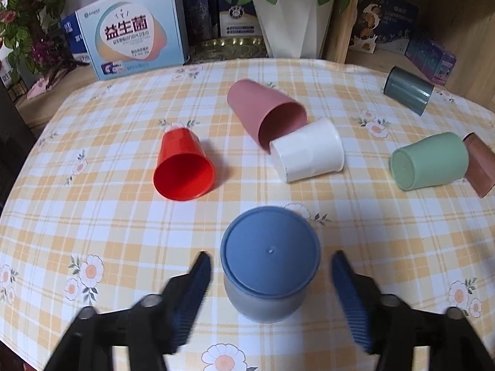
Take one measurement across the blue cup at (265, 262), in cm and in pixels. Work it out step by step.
Physical span ≈ 5.1 cm
Opposite edges: (221, 242), (310, 283)
Apparent span = √((310 − 221)² + (283 − 242)²) = 98 px
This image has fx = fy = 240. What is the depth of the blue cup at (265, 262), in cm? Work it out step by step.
Distance from the camera = focal length × physical span ÷ apparent span = 240 × 5.1 ÷ 98 = 12.5 cm
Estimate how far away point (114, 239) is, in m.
0.225
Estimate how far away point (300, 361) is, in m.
0.171
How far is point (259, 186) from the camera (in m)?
0.274
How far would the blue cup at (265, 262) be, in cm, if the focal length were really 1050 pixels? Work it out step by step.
Distance from the camera = focal length × physical span ÷ apparent span = 1050 × 5.1 ÷ 98 = 54.6 cm
